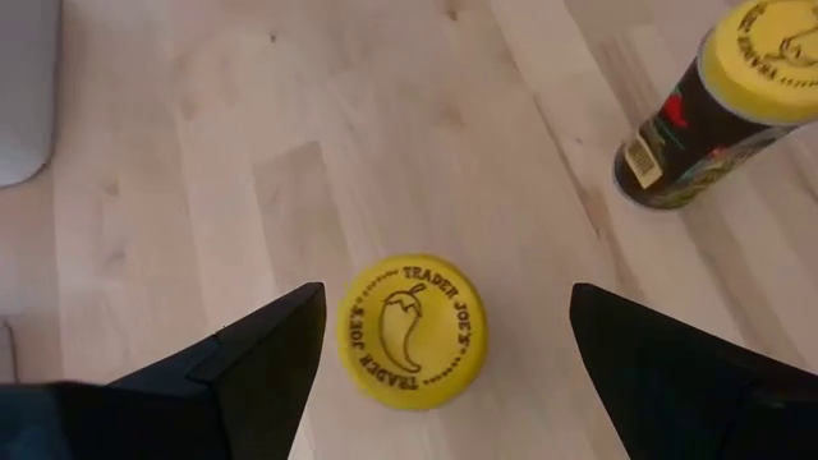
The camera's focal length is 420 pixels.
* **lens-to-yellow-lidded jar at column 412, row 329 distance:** 0.129 m
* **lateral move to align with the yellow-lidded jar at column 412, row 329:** left by 0.010 m
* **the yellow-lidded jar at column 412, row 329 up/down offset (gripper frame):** down by 0.016 m
